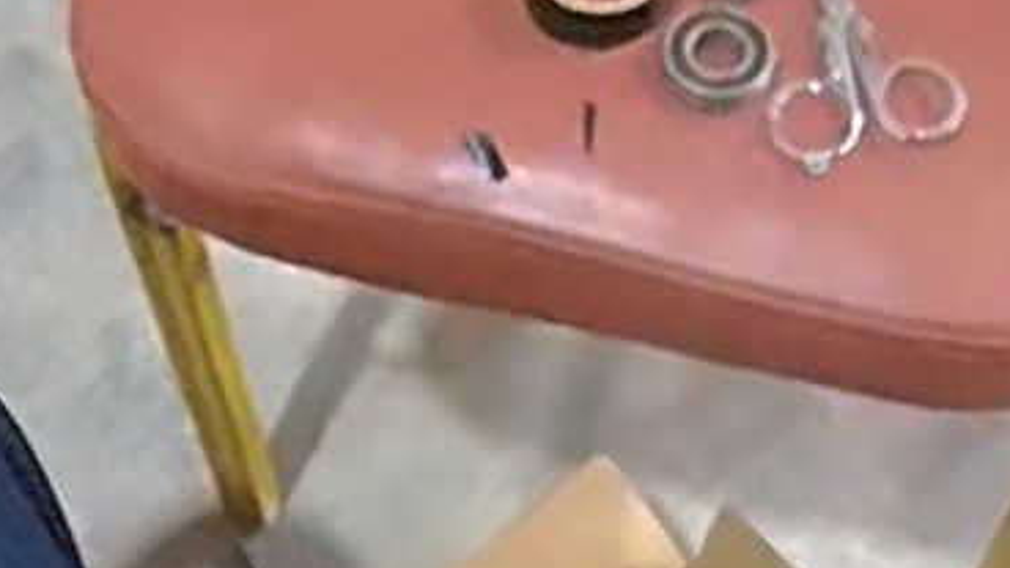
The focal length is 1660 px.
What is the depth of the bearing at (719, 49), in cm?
51.7
